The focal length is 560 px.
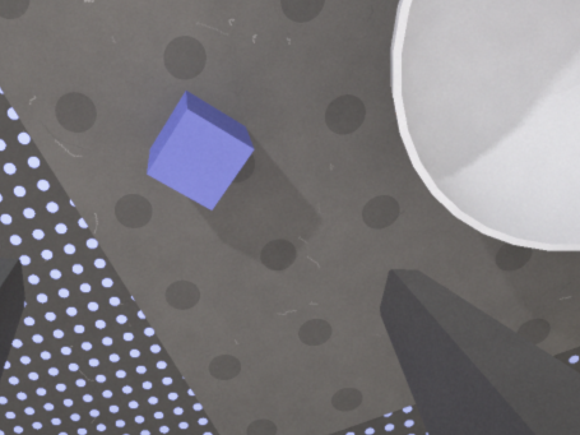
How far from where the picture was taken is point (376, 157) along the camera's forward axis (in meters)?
0.28

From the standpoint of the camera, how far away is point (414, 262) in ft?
1.03

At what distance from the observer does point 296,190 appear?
0.926 feet

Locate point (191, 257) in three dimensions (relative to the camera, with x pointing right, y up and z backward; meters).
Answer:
(-0.051, -0.021, -0.288)

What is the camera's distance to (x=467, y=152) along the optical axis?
268mm

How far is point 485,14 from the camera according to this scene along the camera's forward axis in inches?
10.15

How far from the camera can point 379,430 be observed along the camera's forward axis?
36.6 centimetres

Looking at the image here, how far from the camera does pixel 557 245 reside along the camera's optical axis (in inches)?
10.01

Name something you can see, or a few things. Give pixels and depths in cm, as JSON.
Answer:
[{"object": "bowl", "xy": [569, 73], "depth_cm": 27.7}, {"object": "cube", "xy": [199, 151], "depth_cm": 23.0}]

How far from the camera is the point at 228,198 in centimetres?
27.7
